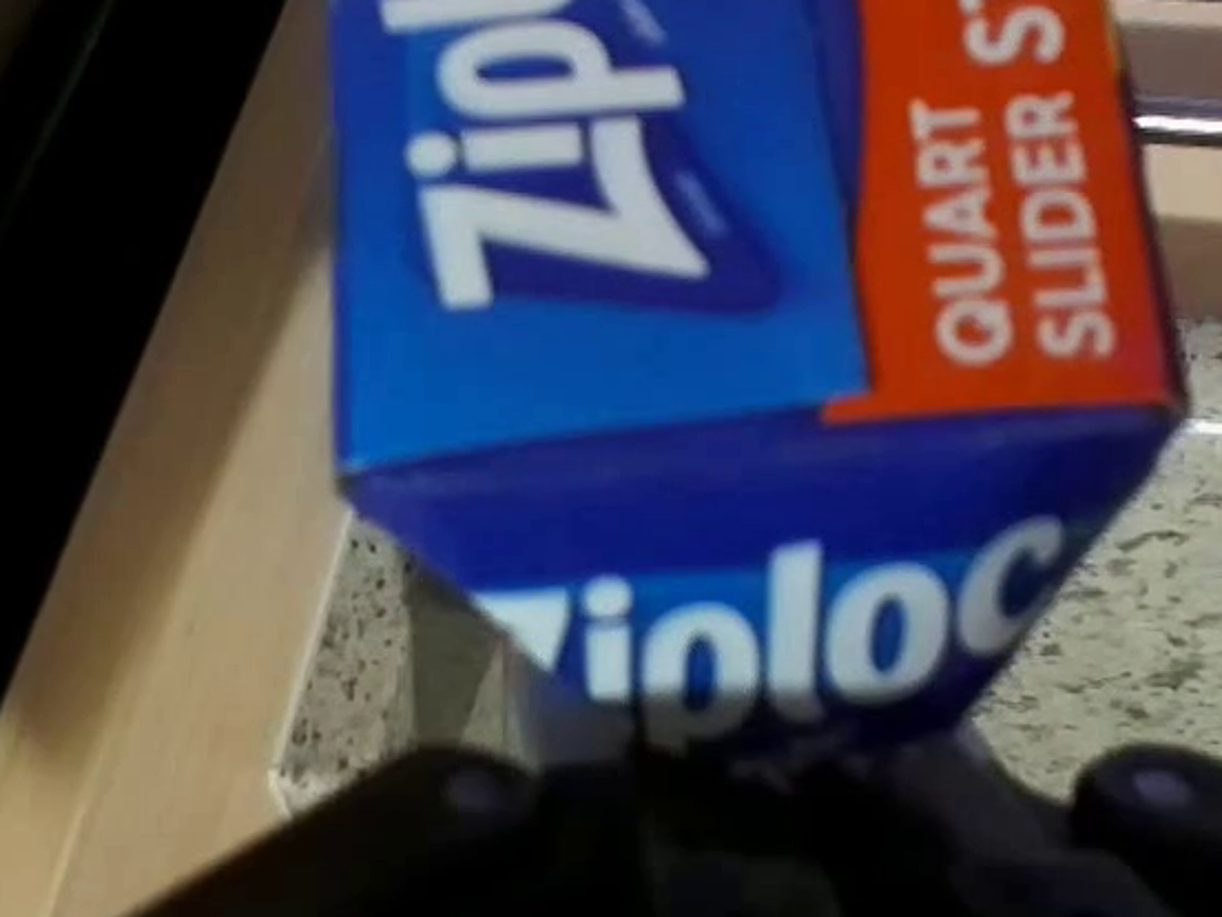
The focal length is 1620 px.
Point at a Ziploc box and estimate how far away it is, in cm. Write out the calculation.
Position in the image: (767, 379)
Endpoints: (340, 228), (1148, 220)
Apparent size = √((1148 - 340)² + (228 - 220)²) = 808 px
Actual size ≈ 4.8 cm
Depth = focal length · actual size / apparent size = 1620 · 4.8 / 808 = 9.6 cm
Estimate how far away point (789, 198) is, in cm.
9.8
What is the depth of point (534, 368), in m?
0.095
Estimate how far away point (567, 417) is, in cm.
9.4
